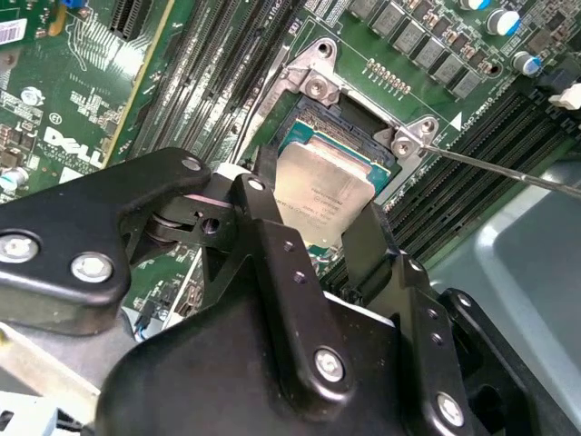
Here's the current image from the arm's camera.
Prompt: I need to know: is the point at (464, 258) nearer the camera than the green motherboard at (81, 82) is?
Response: No.

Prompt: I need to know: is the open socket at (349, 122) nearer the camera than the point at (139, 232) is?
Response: No.

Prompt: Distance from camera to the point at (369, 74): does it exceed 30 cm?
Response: No.

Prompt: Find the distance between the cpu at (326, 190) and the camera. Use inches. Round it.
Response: ~6 in.

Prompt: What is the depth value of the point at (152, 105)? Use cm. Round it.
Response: ~15 cm.

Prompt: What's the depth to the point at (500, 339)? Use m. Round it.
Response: ~0.10 m.

